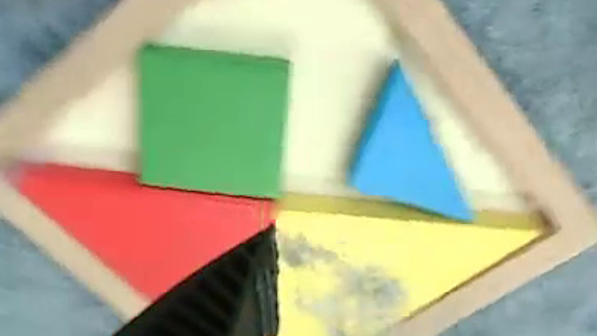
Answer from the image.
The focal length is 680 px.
Q1. From the camera's view, which side of the light blue triangle at pixel (x=406, y=152) should you push, left or right, to slide it toward the green square at pixel (x=214, y=121)?
A1. right

Q2. Is the light blue triangle at pixel (x=406, y=152) farther from the right or left edge of the photo?
A2. left

Q3. Starting at the yellow triangle at pixel (x=411, y=268) and applying the offset to the red triangle at pixel (x=138, y=229) twice, on which side of the red triangle at pixel (x=138, y=229) do you land, right or left?
A3. left

Q4. If the goal is to get the red triangle at pixel (x=138, y=229) nearer the photo's vertical midline, should I tap its right or left side?
A4. left

